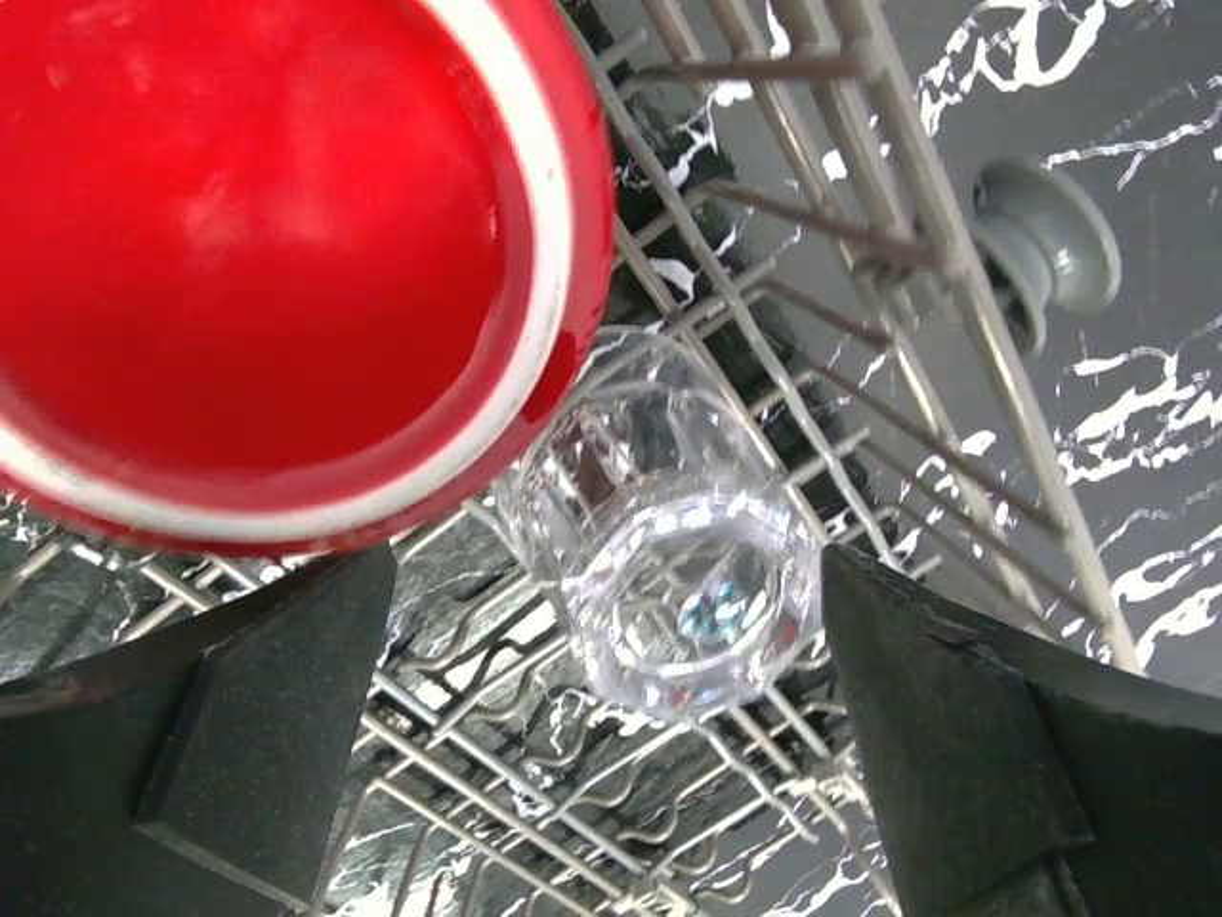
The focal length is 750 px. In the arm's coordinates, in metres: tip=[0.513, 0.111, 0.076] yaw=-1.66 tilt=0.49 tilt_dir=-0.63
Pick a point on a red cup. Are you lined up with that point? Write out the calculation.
Red cup: pixel (308, 228)
Where the gripper would land: (604, 562)
Offset right in the image ~ -0.042 m
Offset up in the image ~ 0.070 m
Image right, in the arm's axes = (cos(yaw), sin(yaw)) = (cos(-1.66), sin(-1.66)) = (-0.089, -0.996)
Image up, in the arm's axes = (-sin(yaw), cos(yaw)) = (0.996, -0.089)
Move = offset right * image right + offset up * image up = -0.042 * (-0.089, -0.996) + 0.070 * (0.996, -0.089) = (0.073, 0.036) m
Target = tip + move = (0.513, 0.111) + (0.073, 0.036) = (0.586, 0.147) m
Distance to move = sqrt(0.073**2 + 0.036**2) = 0.081 m
Lined up (within 0.02 m)? 0.081 >= 0.02, so no
